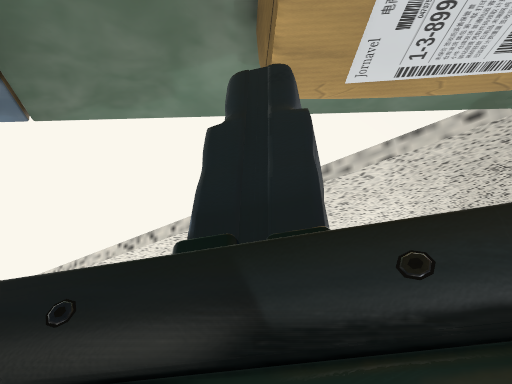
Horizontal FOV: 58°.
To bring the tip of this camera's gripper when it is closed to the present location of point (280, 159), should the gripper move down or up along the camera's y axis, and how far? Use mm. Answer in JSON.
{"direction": "down", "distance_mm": 24}

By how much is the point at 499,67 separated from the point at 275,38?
0.12 metres

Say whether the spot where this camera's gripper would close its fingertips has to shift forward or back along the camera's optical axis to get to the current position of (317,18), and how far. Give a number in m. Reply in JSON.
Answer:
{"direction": "forward", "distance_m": 0.033}

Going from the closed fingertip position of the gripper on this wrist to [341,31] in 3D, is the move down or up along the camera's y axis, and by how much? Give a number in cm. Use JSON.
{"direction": "up", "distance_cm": 3.5}

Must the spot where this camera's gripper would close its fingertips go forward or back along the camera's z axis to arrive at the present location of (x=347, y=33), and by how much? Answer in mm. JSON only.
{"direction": "forward", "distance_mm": 43}

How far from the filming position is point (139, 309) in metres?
0.07

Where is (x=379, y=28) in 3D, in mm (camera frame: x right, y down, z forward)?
(51, -68, 191)

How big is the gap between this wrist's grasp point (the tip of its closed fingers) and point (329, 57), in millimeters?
71

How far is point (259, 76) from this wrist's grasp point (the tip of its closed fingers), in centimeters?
1.2

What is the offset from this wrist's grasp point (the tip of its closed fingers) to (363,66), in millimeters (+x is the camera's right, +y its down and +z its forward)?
(47, -27, 66)

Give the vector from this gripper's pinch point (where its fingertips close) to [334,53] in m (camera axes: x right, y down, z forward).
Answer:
(0.032, -0.030, 0.055)

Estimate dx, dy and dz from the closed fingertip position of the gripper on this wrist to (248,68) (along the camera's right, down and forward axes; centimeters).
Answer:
(-0.8, -4.7, 14.3)

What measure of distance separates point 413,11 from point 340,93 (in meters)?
0.06

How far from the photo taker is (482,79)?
0.24 meters

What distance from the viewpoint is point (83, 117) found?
0.33 m

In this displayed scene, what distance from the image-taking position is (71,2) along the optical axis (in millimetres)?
227

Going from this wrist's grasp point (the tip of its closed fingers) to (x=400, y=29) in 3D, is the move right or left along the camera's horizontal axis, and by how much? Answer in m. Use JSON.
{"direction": "right", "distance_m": 0.057}

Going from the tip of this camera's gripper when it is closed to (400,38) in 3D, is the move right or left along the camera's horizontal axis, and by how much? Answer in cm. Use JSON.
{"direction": "right", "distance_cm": 5.9}

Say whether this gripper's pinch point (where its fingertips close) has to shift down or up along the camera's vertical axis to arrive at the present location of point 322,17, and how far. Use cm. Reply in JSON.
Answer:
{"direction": "up", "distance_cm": 3.7}

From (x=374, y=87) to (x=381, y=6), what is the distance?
60mm
